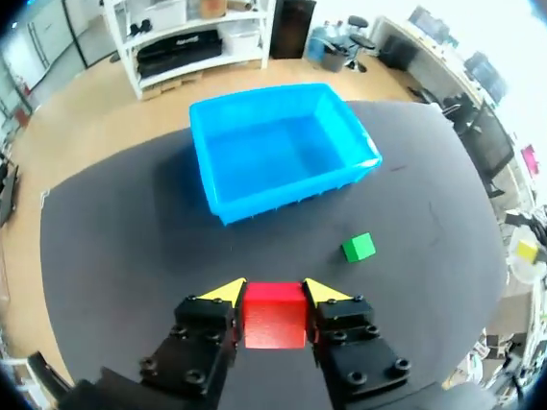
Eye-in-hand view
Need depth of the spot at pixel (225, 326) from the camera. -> The spot at pixel (225, 326) sits about 6.7 centimeters away.
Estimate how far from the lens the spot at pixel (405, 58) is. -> Estimated at 169.3 centimeters.
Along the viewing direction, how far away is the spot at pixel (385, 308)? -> Around 23.8 centimeters.
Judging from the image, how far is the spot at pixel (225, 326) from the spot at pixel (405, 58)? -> About 310.0 centimeters.
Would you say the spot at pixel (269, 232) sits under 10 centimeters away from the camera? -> No.
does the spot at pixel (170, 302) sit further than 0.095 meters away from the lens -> Yes.
